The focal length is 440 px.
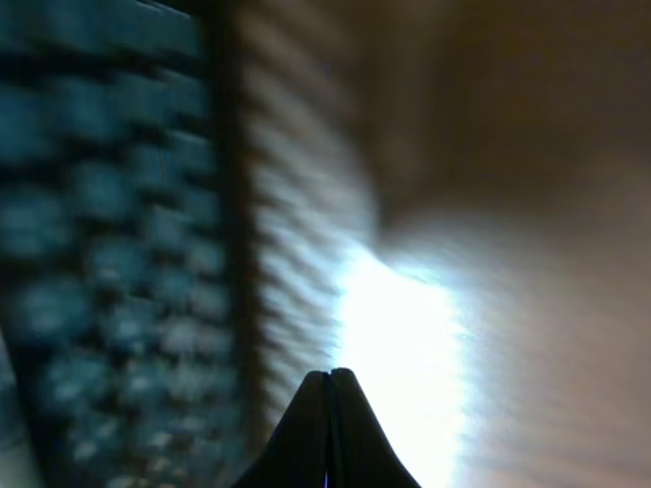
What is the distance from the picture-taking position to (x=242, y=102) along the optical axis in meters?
0.116

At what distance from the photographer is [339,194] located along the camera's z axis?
0.388 ft

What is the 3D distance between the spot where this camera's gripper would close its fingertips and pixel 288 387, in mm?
56

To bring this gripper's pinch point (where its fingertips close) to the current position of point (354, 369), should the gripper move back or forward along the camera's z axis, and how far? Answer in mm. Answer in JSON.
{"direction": "forward", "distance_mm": 44}

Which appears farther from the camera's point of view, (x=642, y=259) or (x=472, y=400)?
(x=472, y=400)

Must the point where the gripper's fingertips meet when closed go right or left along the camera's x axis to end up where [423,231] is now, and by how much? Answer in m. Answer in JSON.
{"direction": "right", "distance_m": 0.026}

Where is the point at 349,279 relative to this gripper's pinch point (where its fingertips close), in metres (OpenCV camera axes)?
(0.007, -0.024, 0.032)

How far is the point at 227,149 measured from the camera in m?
0.120

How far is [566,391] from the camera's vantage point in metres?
0.123

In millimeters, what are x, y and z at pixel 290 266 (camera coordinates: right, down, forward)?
(-10, 7, 130)

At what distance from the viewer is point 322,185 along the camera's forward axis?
11.9cm

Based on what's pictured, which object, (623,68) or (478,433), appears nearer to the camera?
(623,68)

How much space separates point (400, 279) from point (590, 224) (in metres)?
0.049

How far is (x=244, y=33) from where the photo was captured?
0.109m

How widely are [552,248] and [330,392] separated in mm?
66

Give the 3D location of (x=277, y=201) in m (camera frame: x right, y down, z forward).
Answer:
(-0.013, -0.012, 0.124)

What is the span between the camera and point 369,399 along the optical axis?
141 millimetres

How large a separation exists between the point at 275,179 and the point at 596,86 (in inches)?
3.11

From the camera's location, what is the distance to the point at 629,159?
0.321 ft

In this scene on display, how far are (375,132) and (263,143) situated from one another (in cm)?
3.0

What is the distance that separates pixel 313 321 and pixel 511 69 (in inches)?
3.40

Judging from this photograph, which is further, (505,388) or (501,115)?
(505,388)

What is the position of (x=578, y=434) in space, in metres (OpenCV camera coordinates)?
(0.074, 0.056, 0.127)

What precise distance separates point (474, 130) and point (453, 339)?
0.058m

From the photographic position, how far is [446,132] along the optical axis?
10.6 centimetres
